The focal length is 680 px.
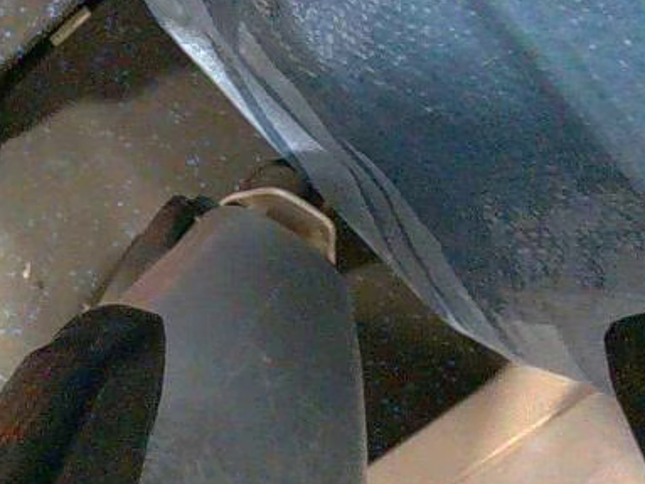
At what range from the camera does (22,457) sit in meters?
0.062

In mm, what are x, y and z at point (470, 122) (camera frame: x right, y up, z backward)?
(30, 24, -140)

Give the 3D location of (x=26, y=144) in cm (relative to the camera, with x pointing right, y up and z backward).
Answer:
(-26.4, 8.7, -59.6)

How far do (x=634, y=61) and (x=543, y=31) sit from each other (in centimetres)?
1.4

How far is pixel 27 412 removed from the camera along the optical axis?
0.066 meters

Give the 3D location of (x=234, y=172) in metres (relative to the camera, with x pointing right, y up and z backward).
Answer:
(-0.079, 0.062, -0.610)

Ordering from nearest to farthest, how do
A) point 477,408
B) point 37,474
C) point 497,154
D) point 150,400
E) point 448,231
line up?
point 37,474 < point 150,400 < point 497,154 < point 448,231 < point 477,408

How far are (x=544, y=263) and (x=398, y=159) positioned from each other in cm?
4.8

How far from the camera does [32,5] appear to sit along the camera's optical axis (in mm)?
575

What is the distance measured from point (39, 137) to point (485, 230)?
0.518 metres

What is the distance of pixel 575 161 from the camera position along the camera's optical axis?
0.122 metres

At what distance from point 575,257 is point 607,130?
4.9 centimetres

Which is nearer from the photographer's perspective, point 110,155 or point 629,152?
point 629,152

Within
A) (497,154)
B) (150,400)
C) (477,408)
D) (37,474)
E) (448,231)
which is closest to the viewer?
(37,474)

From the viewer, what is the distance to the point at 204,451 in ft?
0.390

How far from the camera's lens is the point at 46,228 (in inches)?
24.28

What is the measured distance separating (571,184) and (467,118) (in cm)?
2.5

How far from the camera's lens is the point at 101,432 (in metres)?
0.074

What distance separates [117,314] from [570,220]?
0.308ft

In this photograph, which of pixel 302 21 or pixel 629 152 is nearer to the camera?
pixel 629 152

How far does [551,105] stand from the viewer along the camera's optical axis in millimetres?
114

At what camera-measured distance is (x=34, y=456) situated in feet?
0.206

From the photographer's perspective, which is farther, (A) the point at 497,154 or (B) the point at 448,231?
(B) the point at 448,231
